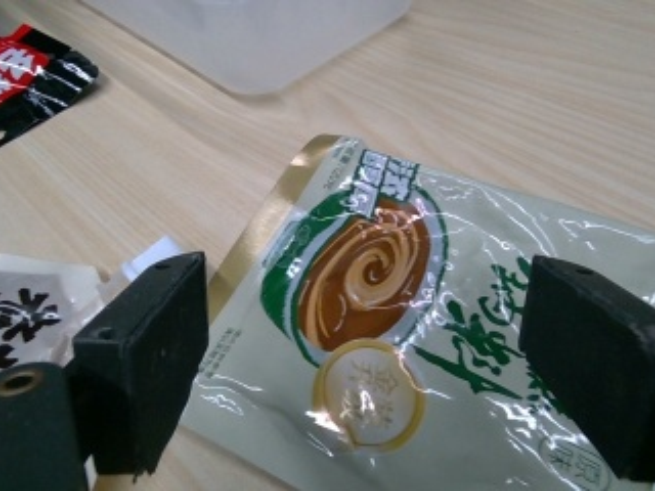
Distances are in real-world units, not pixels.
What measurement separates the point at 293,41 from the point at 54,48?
0.133m

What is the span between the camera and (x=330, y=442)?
0.386 ft

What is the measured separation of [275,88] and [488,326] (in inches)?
5.67

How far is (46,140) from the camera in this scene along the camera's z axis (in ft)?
0.667

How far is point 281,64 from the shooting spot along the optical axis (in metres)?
0.201

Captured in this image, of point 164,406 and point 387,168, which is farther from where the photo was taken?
point 387,168

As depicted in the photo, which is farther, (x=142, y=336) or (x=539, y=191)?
(x=539, y=191)

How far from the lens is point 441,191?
0.151m

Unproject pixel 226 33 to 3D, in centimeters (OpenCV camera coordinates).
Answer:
(-4.2, -8.7, 18.2)

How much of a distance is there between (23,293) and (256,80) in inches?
5.05

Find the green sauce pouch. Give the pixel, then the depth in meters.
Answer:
[377, 297], 0.136 meters

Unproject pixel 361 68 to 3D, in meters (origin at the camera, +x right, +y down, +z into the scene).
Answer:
(0.017, -0.091, 0.230)

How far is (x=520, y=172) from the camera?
0.595ft

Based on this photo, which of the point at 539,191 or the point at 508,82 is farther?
the point at 508,82

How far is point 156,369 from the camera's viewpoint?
7.0 cm

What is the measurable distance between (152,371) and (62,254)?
119 millimetres

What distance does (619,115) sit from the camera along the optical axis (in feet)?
0.661

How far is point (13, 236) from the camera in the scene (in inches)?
6.62
